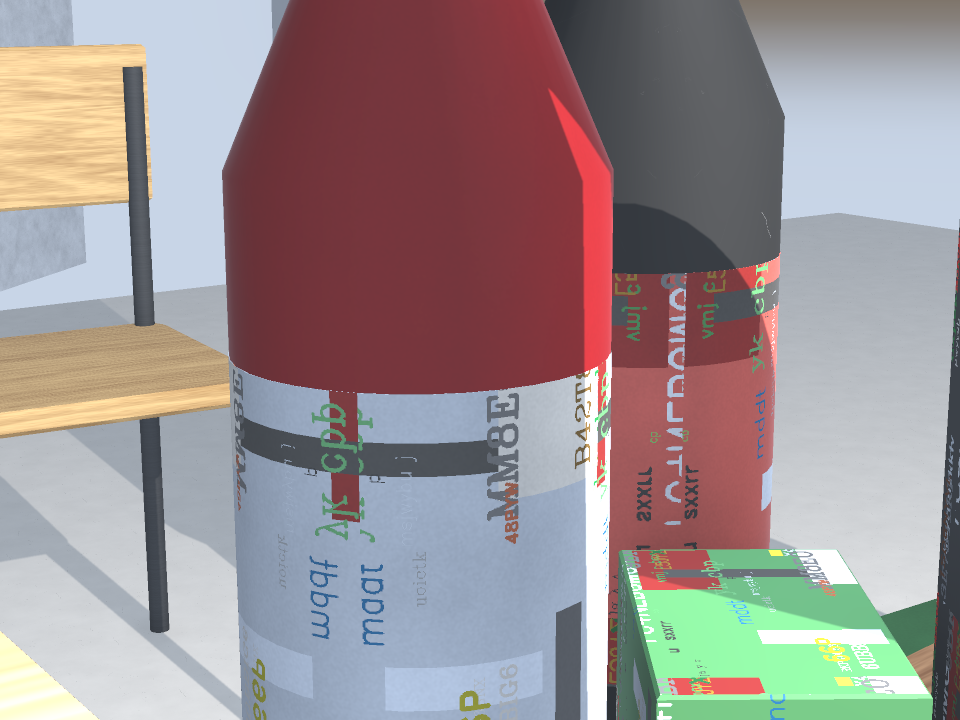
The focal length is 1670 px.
The z-distance from the camera to point (26, 332) is four hundred fifty-six centimetres.
Comparing point (847, 511) with point (954, 619), the object at greater depth is point (847, 511).
Comparing point (868, 241) and point (363, 241), the smaller distance from the camera belongs to point (363, 241).
The distance from the camera to point (430, 464) is thirty centimetres.
Point (332, 354) lies at roughly thirty centimetres from the camera.
